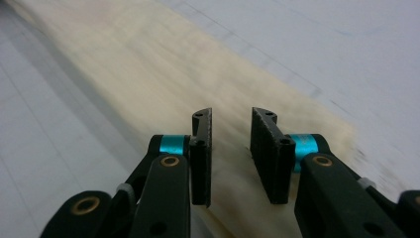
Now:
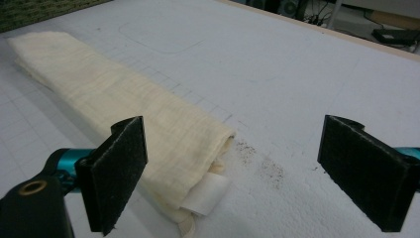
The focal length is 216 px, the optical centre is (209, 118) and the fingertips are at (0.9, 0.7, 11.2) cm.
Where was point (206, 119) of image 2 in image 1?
[301, 103]
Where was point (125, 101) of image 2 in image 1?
[162, 66]
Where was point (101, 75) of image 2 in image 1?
[120, 15]
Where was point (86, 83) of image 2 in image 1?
[99, 28]
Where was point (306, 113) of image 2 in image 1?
out of view
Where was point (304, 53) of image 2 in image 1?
out of view
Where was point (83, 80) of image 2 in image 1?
[94, 22]
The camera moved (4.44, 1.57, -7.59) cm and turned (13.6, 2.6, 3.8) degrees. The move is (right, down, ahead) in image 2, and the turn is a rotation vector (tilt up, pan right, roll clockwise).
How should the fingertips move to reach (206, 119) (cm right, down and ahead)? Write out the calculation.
Same point in image 1: (301, 103)
Lens distortion: small
With the camera's turn undone = (301, 103) rotated by (-13.6, -2.6, -3.8) degrees = (291, 149)
Parallax in x = 291 − 206 = 85 px
Pixels from centre = 291 − 209 = 82 px
Depth = (focal length × move right − pixels from centre × move ahead) ÷ parallax = (216 × 4.44 − 82 × (-7.59)) ÷ 85 = (959.04 − (-622.38)) ÷ 85 = 1581.42 ÷ 85 = 18.6 cm
Right of the camera = (x − centre x) × depth ÷ focal length = (206 − 209) × 18.6 ÷ 216 = -0.3 cm
Down from the camera = (y − centre y) × depth ÷ focal length = (119 − 118) × 18.6 ÷ 216 = 0.1 cm
From the fingertips = (right, down, depth) − fingertips = (-0.3, 0.1, 18.6) − (0.9, 0.7, 11.2) = (-1.2, -0.6, 7.4) cm
Would closing now pinch that exact spot? no
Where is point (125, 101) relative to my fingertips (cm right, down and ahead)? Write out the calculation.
Same point in image 1: (162, 66)
Lens distortion: small
With the camera's turn undone = (162, 66) rotated by (-13.6, -2.6, -3.8) degrees = (151, 121)
Parallax in x = 151 − 125 = 26 px
Pixels from centre = 151 − 209 = -58 px
Depth = (focal length × move right − pixels from centre × move ahead) ÷ parallax = (216 × 4.44 − (-58) × (-7.59)) ÷ 26 = (959.04 − 440.22) ÷ 26 = 518.82 ÷ 26 = 20.0 cm
Right of the camera = (x − centre x) × depth ÷ focal length = (125 − 209) × 20.0 ÷ 216 = -7.8 cm
Down from the camera = (y − centre y) × depth ÷ focal length = (101 − 118) × 20.0 ÷ 216 = -1.6 cm
From the fingertips = (right, down, depth) − fingertips = (-7.8, -1.6, 20.0) − (0.9, 0.7, 11.2) = (-8.7, -2.3, 8.8) cm
Would closing now pinch that exact spot? no
